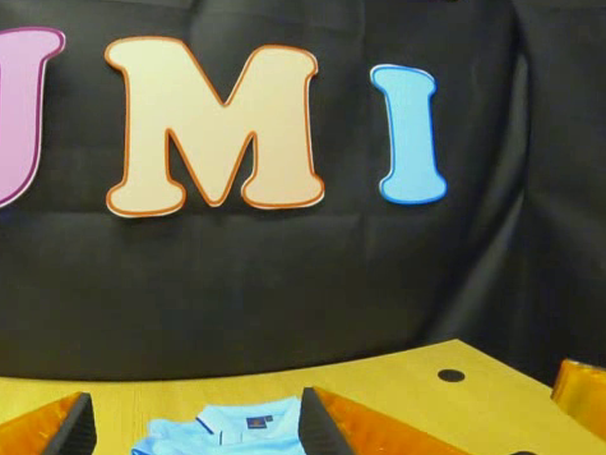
Relative to the camera, the black cloth wall near (177,294) sits at a depth of 0.575 metres.
Pixel (397,300) sits 0.744 metres from the camera.
Checking pixel (101,118) against pixel (230,208), the one with less depth is pixel (101,118).
Pixel (332,350) has a depth from the camera of 0.704 metres.
